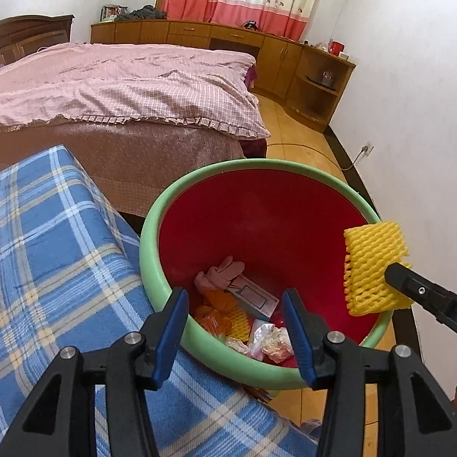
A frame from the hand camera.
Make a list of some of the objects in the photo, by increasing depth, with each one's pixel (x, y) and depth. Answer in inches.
1. green and red bucket: [287, 221]; 12.8 in
2. orange plastic wrapper: [213, 320]; 14.0 in
3. pink glove: [220, 277]; 15.1 in
4. small white box: [253, 299]; 15.5 in
5. red mug: [336, 47]; 67.4 in
6. wooden cabinet: [291, 56]; 77.2 in
7. wooden cabinet: [240, 35]; 77.8 in
8. wooden cabinet: [191, 41]; 79.6 in
9. wooden cabinet: [270, 55]; 81.4 in

